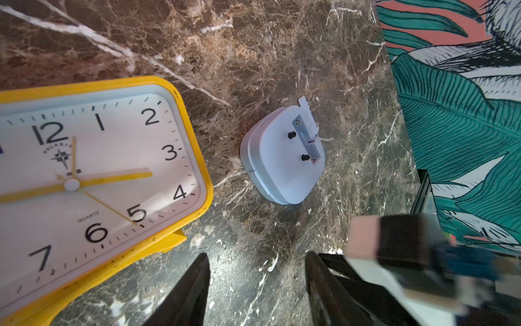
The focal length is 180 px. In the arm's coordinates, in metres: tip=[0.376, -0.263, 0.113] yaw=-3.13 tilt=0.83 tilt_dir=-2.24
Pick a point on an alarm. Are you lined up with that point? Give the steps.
Alarm: at (283, 155)
Going straight down, the gripper lands at: (198, 228)
Gap right in the picture ≈ 0.072 m
Gap up in the picture ≈ 0.065 m
Picture right, in the arm's axes = (cos(yaw), sin(yaw)) = (cos(-3.13), sin(-3.13)) = (-1.000, -0.012)
Picture up, in the arm's axes = (-sin(yaw), cos(yaw)) = (0.012, -1.000)
Move = gap right × picture right + gap up × picture up = 0.072 × (-1.000, -0.012) + 0.065 × (0.012, -1.000) = (-0.071, -0.066) m
New position = tip + move = (0.376, -0.263) + (-0.071, -0.066) = (0.305, -0.329) m
Distance to move = √((-0.071)² + (-0.066)²) = 0.097 m
Lined up (within 0.02 m)? 0.097 ≥ 0.02, so no
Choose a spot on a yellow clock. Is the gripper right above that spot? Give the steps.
Yellow clock: at (93, 181)
Going straight down, the gripper lands at: (198, 228)
Gap right in the picture ≈ -0.076 m
Gap up in the picture ≈ 0.040 m
Picture right, in the arm's axes = (cos(yaw), sin(yaw)) = (cos(-3.13), sin(-3.13)) = (-1.000, -0.012)
Picture up, in the arm's axes = (-sin(yaw), cos(yaw)) = (0.012, -1.000)
Move = gap right × picture right + gap up × picture up = -0.076 × (-1.000, -0.012) + 0.040 × (0.012, -1.000) = (0.076, -0.039) m
New position = tip + move = (0.376, -0.263) + (0.076, -0.039) = (0.452, -0.302) m
Distance to move = √(0.076² + (-0.039)²) = 0.085 m
Lined up (within 0.02 m)? 0.085 ≥ 0.02, so no
